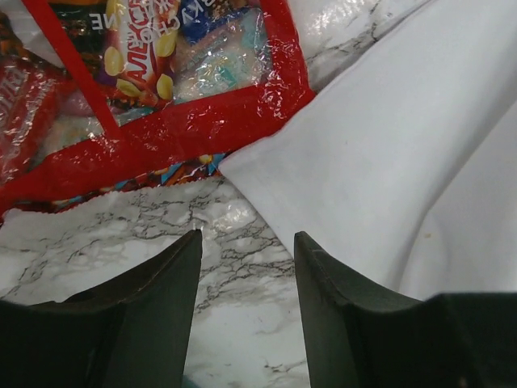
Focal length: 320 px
Left or right: where is the snack bag @ x=161, y=89 relative to the jaws?
left
Compute the distance along the gripper's forward axis from the finger tips to the snack bag @ x=161, y=89.
approx. 2.4 inches
